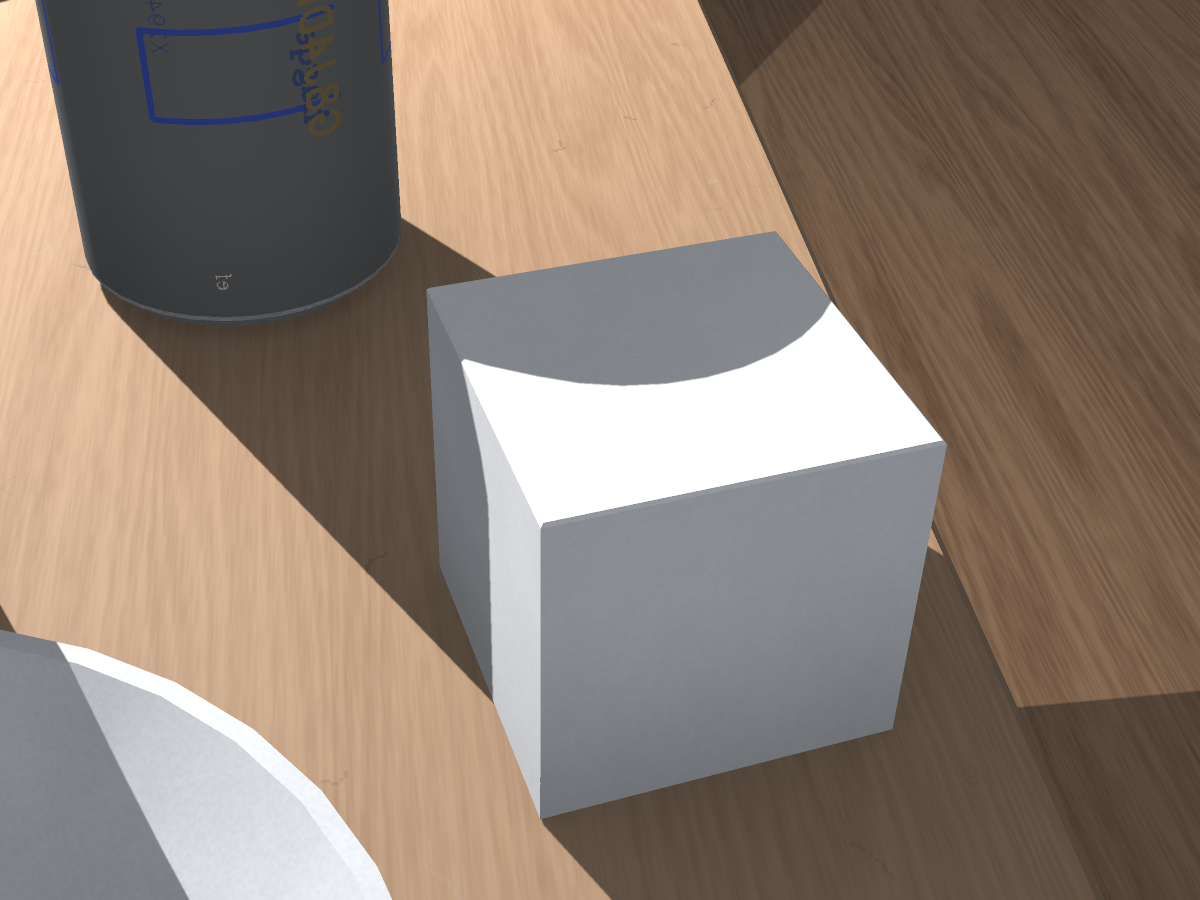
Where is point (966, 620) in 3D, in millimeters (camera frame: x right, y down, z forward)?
(60, 28, 278)

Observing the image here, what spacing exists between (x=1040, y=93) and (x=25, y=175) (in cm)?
232.7

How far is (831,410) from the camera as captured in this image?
22.9 cm

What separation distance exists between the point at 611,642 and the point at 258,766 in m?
0.049

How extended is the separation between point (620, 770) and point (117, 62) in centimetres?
15.7

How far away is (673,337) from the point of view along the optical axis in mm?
241

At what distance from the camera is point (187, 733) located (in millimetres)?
226

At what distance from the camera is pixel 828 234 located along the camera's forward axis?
219.4cm

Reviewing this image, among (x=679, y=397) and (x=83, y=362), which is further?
(x=83, y=362)

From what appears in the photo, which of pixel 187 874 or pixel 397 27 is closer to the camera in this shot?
pixel 187 874

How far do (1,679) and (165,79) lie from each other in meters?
0.119

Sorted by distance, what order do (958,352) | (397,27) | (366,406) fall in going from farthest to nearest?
(958,352) > (397,27) > (366,406)

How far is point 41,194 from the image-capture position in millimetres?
378

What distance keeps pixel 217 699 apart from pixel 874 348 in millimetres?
1782

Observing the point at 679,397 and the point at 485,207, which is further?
the point at 485,207

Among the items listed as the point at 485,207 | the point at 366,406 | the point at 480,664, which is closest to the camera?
the point at 480,664

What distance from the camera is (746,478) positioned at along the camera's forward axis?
0.217 meters

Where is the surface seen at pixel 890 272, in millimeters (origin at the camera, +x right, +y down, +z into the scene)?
(364, -223, 2126)

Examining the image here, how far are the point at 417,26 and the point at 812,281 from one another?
0.757ft

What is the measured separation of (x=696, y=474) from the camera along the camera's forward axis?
0.217m

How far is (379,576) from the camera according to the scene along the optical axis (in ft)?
0.930

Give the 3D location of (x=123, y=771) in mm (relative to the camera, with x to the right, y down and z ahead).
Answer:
(-64, 43, 227)

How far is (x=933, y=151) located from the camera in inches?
93.53
